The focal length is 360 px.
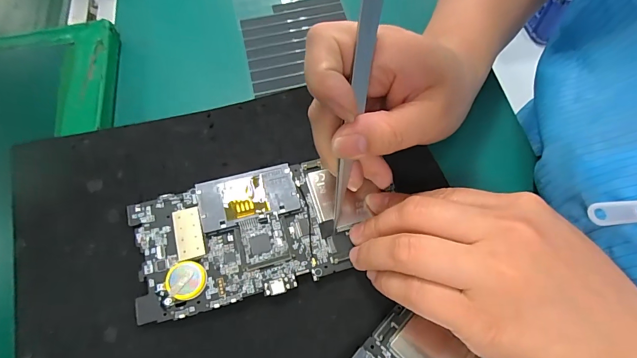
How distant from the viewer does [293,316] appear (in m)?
0.197

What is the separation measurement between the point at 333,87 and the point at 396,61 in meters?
0.035

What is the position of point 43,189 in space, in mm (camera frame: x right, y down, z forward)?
(-159, 6, 216)

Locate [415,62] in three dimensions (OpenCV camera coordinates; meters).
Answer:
(0.047, -0.057, 0.177)

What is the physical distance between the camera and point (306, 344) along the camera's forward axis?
0.623ft

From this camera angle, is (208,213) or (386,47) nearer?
(386,47)

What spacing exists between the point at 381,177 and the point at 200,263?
11.4 cm

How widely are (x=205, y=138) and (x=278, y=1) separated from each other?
6.30 inches

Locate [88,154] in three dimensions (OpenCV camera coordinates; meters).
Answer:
(-0.144, -0.015, 0.234)

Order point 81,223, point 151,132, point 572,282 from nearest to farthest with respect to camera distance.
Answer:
1. point 572,282
2. point 81,223
3. point 151,132

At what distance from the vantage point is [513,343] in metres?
0.138

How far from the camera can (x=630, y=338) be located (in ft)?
0.432

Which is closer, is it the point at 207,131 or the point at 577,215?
the point at 577,215

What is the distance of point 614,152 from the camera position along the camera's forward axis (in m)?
0.174

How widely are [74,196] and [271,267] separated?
4.92 inches

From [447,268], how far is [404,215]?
1.29 inches

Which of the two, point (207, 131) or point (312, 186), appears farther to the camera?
point (207, 131)

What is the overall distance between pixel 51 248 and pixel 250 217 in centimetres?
10.8

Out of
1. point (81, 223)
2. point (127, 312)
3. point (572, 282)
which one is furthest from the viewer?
point (81, 223)

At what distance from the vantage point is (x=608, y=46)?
0.693ft

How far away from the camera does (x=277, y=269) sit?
0.201 meters

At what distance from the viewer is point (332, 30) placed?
0.163 m

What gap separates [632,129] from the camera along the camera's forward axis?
0.173 m
